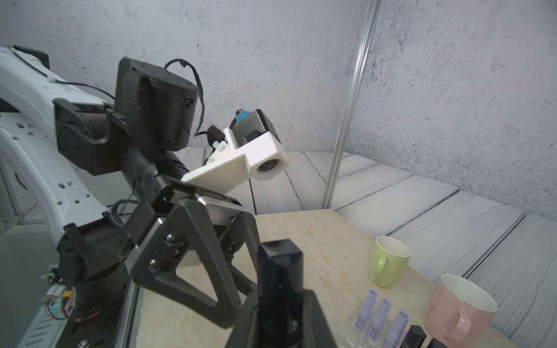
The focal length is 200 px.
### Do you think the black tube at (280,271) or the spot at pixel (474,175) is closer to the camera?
The black tube at (280,271)

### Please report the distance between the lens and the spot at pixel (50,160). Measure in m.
0.286 metres

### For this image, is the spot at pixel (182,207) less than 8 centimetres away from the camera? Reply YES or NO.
NO

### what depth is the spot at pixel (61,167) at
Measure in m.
0.294 metres

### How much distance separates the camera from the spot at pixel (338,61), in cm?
70.0 centimetres

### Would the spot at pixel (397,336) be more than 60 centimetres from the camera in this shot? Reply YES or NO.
NO

